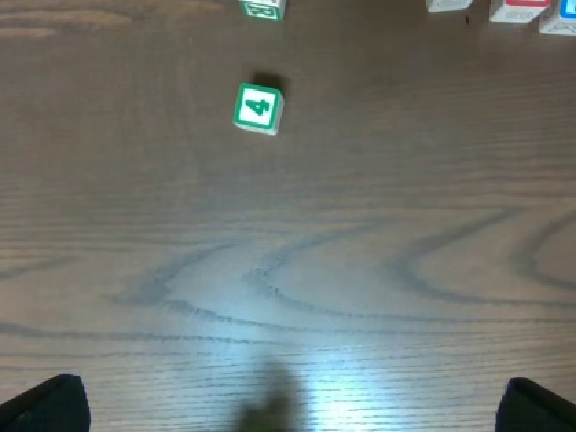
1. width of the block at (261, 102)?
3.2 cm
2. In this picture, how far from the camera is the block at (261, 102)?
31.9 cm
